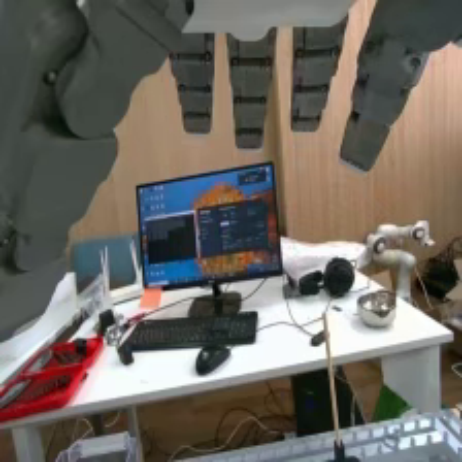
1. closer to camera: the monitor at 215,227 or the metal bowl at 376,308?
The metal bowl, I think.
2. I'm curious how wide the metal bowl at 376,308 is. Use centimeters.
10.5 cm wide.
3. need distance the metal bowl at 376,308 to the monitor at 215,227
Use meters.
Roughly 0.585 m in a straight line.
